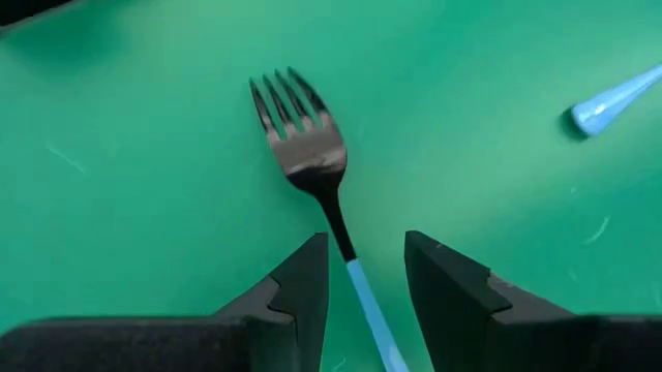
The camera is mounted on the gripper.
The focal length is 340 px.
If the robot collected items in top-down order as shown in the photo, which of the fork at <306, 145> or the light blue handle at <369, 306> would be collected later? the light blue handle
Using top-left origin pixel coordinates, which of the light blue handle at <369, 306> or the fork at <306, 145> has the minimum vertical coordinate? the fork
